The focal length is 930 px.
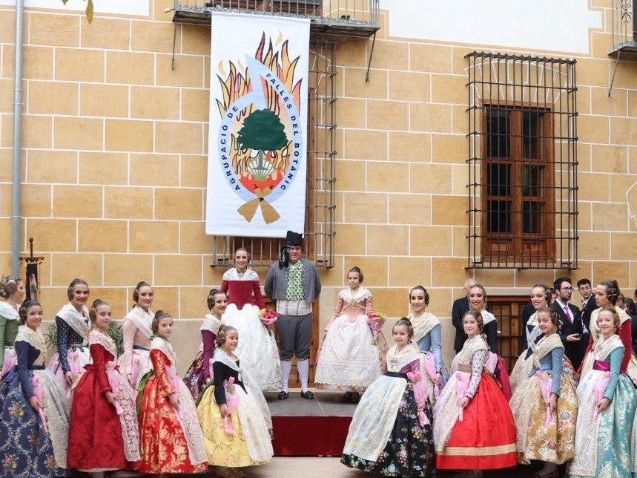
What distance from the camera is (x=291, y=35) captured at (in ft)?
36.0

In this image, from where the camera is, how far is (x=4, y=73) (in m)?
10.3

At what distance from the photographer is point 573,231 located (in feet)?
39.4

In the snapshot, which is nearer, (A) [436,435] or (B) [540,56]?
(A) [436,435]

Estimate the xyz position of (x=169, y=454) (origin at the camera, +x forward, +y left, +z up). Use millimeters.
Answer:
(6793, 1097, -1585)

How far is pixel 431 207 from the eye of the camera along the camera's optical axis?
11.6 metres

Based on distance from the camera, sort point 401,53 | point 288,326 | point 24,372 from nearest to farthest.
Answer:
point 24,372, point 288,326, point 401,53

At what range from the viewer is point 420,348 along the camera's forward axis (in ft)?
26.6

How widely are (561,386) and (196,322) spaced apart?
4.77 metres

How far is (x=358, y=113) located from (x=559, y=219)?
9.76 ft

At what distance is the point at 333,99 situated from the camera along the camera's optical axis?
1128 cm

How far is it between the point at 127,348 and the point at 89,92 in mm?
4390

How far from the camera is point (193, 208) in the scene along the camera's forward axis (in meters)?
10.8

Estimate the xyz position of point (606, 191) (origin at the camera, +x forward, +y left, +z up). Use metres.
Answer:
(12.22, -3.74, 0.62)

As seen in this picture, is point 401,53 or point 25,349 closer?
point 25,349

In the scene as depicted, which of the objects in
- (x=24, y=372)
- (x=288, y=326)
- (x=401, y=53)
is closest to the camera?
(x=24, y=372)

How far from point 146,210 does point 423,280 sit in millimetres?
3447

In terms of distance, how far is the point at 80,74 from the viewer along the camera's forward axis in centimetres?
1053

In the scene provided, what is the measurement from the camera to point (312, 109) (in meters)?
11.3

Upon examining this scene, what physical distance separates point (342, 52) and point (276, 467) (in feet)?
18.4

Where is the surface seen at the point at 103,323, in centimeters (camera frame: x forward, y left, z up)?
(693, 161, -63)

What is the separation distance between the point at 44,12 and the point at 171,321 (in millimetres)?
4924

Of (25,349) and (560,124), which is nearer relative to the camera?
(25,349)
